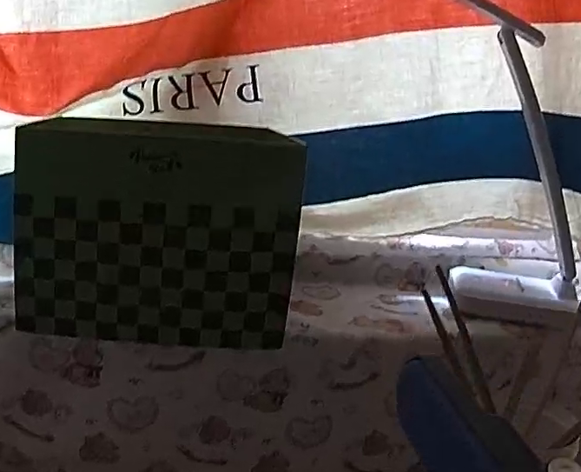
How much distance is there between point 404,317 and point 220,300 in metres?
0.165

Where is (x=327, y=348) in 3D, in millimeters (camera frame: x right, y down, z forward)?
(28, 78, 371)

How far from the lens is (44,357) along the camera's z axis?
12.93 inches

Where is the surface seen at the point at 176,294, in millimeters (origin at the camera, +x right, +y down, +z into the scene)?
(-68, 35, 314)

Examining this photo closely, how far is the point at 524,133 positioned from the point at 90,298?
0.389 metres

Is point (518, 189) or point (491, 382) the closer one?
point (491, 382)

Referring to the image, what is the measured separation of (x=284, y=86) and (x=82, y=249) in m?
0.240

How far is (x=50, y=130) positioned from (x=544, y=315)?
1.304 ft

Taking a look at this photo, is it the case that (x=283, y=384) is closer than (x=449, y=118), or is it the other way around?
(x=283, y=384)

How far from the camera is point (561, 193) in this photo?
0.416m

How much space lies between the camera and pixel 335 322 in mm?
391

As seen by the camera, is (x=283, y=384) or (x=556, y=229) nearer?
(x=283, y=384)

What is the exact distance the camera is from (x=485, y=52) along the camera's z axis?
440 millimetres

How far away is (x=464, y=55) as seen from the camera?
1.459 ft

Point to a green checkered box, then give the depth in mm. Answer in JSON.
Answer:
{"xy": [157, 236], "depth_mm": 302}

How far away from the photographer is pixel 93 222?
292 millimetres

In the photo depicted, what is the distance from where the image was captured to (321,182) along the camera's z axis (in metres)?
0.469

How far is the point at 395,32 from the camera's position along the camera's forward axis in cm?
43.7
